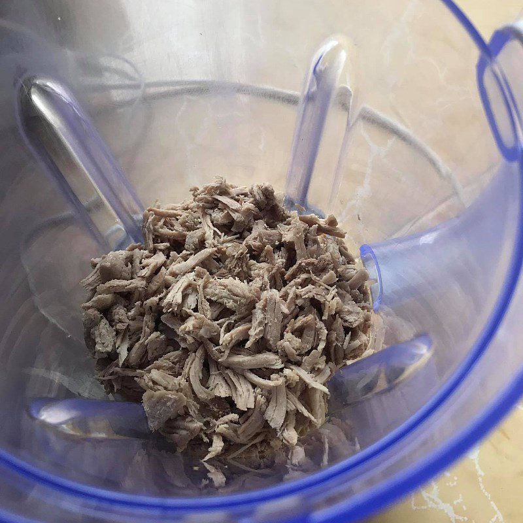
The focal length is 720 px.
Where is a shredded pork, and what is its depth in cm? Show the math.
Location: (228, 321)
Edge pixels: (102, 382), (354, 261)
Size in the image = √((354 - 102)² + (382 - 261)²) = 280 px
Actual size ≈ 10.5 cm
Distance = focal length · actual size / size in the image = 720 · 10.5 / 280 = 27.0 cm
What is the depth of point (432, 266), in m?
0.253
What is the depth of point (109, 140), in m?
0.297
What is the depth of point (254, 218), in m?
0.294
